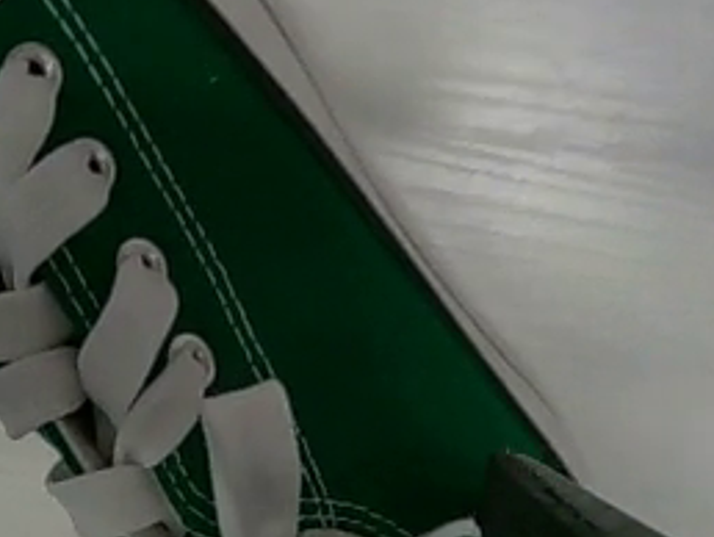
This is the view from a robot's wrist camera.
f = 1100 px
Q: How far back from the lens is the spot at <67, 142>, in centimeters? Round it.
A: About 17 centimeters
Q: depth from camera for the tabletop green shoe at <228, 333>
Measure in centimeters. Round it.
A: About 18 centimeters
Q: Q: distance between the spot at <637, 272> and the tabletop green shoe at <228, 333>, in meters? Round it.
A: About 0.10 meters
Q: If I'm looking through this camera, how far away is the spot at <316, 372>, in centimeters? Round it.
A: About 18 centimeters
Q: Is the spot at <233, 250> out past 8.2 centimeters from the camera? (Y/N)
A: Y
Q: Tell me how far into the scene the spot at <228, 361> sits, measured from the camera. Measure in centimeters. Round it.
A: About 18 centimeters
